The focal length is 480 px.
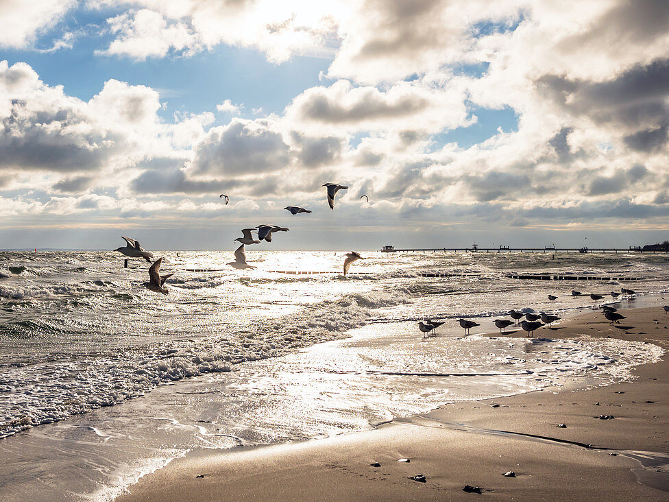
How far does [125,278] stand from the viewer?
45245 mm

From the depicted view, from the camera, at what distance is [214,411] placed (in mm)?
7795

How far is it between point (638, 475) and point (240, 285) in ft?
114

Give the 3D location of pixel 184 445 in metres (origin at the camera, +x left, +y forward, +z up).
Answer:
(1.99, 6.27, -2.57)

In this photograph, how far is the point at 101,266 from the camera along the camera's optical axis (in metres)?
66.8

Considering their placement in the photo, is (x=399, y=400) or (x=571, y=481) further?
(x=399, y=400)

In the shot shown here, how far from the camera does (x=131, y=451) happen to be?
6129mm

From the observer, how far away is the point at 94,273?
5224cm

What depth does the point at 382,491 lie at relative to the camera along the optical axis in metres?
4.56

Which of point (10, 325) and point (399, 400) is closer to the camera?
point (399, 400)

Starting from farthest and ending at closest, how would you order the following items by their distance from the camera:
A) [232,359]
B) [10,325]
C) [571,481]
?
[10,325] > [232,359] > [571,481]

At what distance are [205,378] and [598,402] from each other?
7.48 metres

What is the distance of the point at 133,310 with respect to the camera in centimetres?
2188

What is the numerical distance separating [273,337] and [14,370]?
6.70m

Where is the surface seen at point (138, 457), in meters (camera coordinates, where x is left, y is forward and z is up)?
(2.46, 5.93, -2.58)

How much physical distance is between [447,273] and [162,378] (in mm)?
52838

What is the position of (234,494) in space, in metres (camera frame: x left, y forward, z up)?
(0.99, 4.70, -2.40)

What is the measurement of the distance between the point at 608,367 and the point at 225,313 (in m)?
15.4

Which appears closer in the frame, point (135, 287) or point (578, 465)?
point (578, 465)

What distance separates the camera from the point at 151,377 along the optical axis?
10037 millimetres

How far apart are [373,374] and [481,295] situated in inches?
887

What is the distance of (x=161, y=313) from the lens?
20.9 meters

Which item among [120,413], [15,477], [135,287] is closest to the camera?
[15,477]
